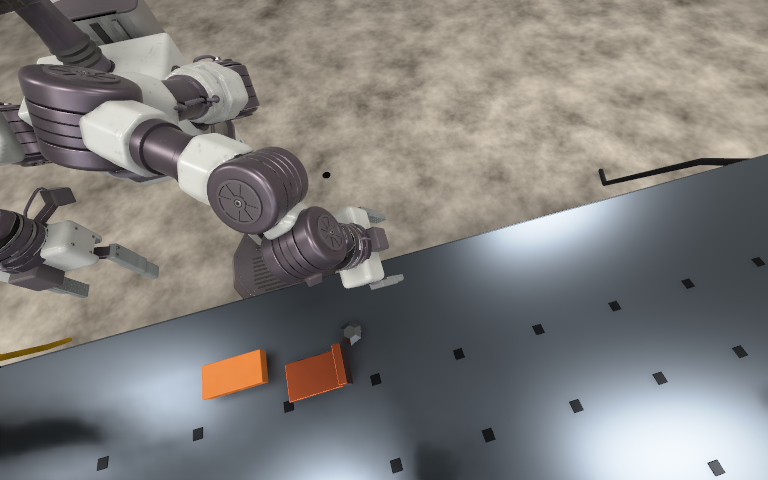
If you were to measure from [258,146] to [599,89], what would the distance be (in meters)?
2.524

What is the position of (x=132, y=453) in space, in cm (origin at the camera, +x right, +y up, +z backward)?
(-52.9, -44.9, -63.5)

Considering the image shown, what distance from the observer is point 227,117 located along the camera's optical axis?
59.2cm

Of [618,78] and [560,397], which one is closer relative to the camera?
[560,397]

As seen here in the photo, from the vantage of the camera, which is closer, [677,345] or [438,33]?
[677,345]

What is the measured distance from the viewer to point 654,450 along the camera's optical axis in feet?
1.951

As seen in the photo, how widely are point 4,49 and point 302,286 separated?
14.372ft

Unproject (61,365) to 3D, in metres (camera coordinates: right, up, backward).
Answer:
(-0.771, -0.300, -0.721)

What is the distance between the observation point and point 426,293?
29.71 inches

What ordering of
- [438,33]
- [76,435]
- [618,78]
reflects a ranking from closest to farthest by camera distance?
[76,435] < [618,78] < [438,33]

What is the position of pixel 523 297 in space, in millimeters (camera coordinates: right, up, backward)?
(341, -141, -739)

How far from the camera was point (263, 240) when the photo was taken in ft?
1.075

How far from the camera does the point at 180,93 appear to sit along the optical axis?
463 millimetres

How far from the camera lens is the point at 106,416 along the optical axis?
0.668 m

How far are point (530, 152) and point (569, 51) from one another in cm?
115.7

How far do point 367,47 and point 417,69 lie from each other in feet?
1.705

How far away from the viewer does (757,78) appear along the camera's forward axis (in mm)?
2199

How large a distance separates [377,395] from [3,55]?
4.593 metres

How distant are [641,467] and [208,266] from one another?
1937 millimetres

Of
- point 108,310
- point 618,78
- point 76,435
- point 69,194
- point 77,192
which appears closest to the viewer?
point 69,194

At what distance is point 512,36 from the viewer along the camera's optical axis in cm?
255.3

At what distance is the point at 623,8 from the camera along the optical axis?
2.650 metres

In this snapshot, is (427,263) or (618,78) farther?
(618,78)
